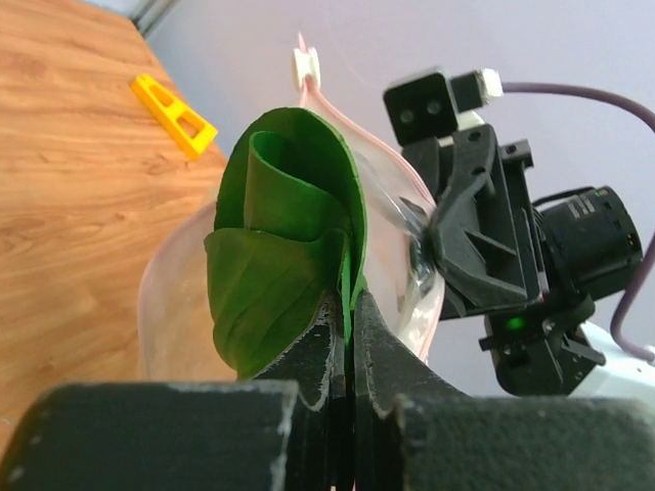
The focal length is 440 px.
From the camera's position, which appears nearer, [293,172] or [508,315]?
[293,172]

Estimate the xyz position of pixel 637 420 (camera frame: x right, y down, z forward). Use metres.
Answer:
(0.024, 0.013, 0.032)

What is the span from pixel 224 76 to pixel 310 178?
0.688 m

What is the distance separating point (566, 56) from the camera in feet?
1.900

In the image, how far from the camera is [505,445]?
31 millimetres

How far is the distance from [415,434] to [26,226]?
43.3cm

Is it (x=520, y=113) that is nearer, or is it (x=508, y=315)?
(x=508, y=315)

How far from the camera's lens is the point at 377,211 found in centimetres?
17.2

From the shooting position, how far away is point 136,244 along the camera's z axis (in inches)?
18.26

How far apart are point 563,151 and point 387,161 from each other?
1.738ft

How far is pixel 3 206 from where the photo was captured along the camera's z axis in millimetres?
376

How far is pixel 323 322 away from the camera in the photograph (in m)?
0.112

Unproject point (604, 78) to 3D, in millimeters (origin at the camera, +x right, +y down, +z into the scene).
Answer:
(371, -225, 568)

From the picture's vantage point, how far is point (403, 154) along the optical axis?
25.8 cm

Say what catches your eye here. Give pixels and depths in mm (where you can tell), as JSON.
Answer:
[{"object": "toy leafy vegetable", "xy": [281, 235], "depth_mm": 142}, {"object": "yellow triangular block", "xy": [174, 115], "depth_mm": 635}, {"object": "white slider", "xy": [304, 68]}]

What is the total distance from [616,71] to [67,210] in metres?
0.670

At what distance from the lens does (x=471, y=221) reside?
205 mm

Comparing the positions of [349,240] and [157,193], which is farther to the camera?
[157,193]
